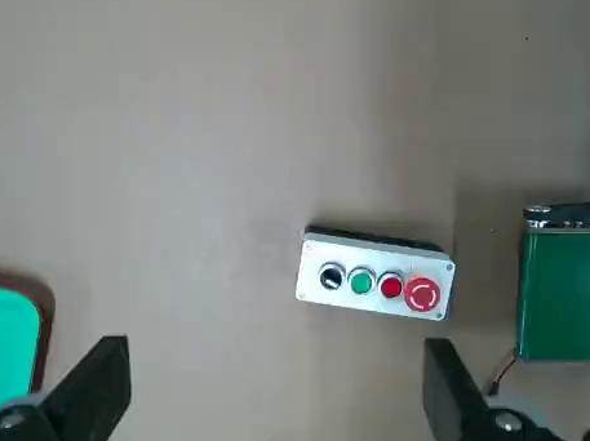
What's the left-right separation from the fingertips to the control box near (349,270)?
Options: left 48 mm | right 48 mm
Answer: right 48 mm
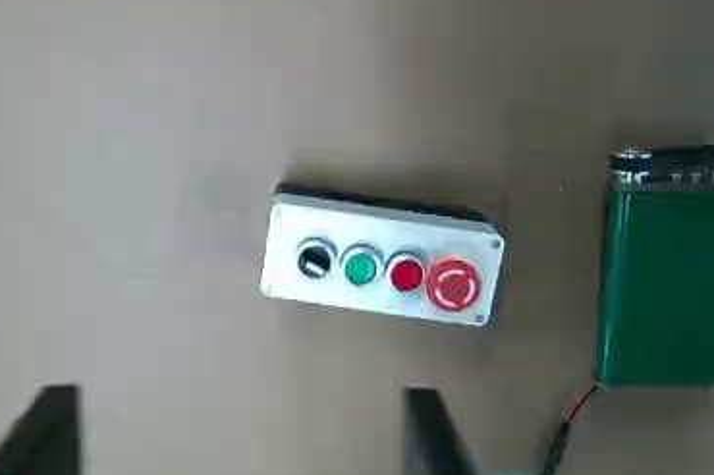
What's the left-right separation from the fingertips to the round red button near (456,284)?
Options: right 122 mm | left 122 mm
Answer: right 122 mm
